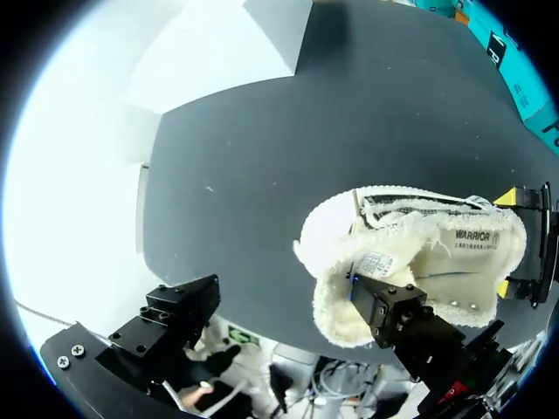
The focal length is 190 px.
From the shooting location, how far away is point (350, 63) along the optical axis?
0.179m

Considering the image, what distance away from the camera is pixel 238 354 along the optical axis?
1165 millimetres

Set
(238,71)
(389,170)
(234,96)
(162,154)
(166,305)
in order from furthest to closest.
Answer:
(162,154)
(234,96)
(238,71)
(389,170)
(166,305)

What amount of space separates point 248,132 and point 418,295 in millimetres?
258

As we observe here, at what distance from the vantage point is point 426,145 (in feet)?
0.490

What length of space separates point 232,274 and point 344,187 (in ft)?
0.618

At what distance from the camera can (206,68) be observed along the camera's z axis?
0.192 m

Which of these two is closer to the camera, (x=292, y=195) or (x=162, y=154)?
(x=292, y=195)

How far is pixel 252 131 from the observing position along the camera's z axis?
23.5cm

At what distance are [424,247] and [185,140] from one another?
1.318 ft

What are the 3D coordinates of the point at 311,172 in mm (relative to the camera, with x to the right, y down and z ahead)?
(30, -47, 203)

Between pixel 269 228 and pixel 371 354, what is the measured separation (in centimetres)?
21.7

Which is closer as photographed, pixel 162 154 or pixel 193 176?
pixel 193 176

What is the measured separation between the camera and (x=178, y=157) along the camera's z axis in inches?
11.93

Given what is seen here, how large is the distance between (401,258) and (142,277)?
151.7cm

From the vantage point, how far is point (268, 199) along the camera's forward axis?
0.223 metres

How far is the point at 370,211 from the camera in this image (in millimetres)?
136

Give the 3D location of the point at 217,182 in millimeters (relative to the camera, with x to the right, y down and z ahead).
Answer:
(-98, -46, 257)

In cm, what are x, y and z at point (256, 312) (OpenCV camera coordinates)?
(-4.0, 13.9, 23.3)

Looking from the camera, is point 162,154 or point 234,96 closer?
point 234,96

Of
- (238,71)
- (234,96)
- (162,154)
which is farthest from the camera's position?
(162,154)

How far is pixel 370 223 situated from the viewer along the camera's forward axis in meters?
0.134

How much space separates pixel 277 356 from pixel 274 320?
2.320 feet
